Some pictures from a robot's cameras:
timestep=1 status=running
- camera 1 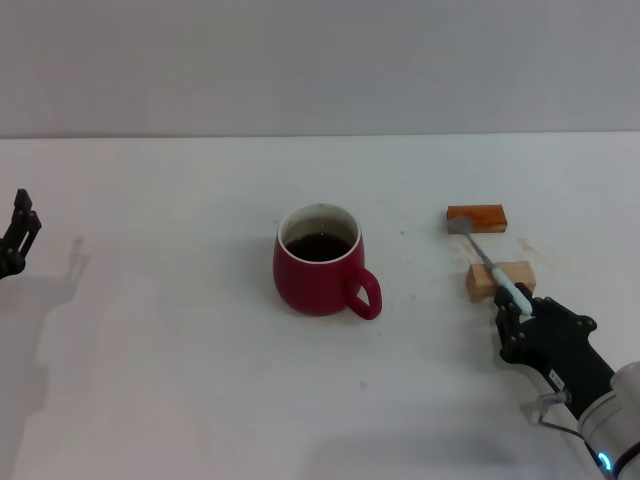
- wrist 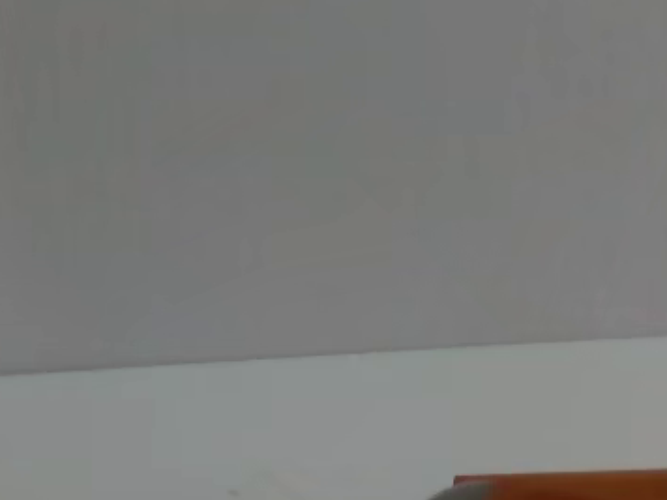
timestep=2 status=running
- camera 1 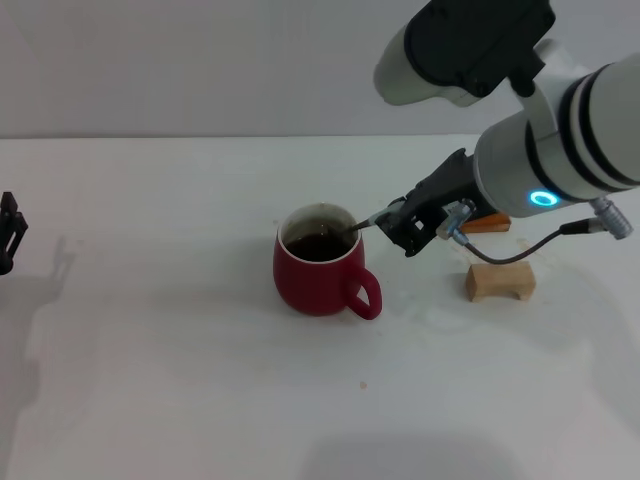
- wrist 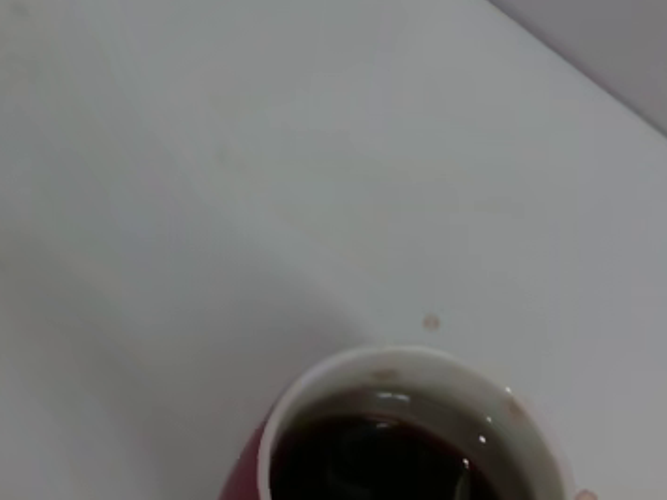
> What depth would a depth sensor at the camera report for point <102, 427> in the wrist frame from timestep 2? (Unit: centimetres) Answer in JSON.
{"result_cm": 36.6}
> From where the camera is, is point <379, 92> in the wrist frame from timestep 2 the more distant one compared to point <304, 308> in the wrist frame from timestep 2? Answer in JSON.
{"result": true}
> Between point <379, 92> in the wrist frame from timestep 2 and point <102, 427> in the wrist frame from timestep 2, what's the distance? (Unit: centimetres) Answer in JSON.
{"result_cm": 18.6}
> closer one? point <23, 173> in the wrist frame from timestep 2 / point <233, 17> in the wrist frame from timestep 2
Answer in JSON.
{"result": "point <23, 173> in the wrist frame from timestep 2"}
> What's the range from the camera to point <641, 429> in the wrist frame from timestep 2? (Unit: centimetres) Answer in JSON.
{"result_cm": 40.4}
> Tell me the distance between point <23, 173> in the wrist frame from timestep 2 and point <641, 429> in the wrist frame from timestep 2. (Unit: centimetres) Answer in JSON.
{"result_cm": 23.9}
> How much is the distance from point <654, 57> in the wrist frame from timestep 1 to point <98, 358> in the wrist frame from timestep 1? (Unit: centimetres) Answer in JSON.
{"result_cm": 25.9}
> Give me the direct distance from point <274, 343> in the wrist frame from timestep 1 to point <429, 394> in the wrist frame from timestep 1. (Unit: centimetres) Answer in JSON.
{"result_cm": 8.1}
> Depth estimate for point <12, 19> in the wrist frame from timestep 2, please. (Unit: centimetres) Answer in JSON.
{"result_cm": 45.6}
